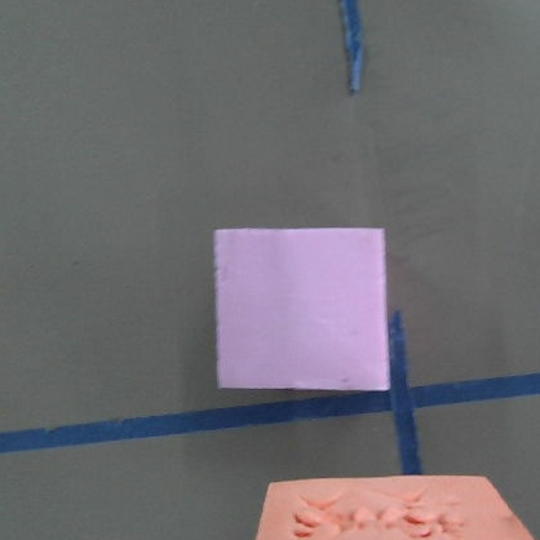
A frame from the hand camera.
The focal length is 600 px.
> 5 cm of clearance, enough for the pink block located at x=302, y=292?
No
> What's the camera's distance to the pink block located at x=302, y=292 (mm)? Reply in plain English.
The pink block located at x=302, y=292 sits 219 mm from the camera.
